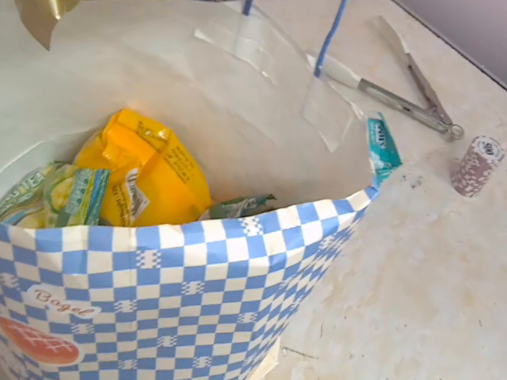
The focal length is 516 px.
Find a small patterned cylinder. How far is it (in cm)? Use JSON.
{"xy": [474, 164], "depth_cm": 63.2}
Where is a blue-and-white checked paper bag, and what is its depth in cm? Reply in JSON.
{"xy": [164, 311], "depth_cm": 26.9}
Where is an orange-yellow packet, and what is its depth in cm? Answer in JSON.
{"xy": [146, 178], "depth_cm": 46.5}
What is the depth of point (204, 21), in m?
0.406
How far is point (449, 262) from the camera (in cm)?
59.5
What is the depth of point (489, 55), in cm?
90.7
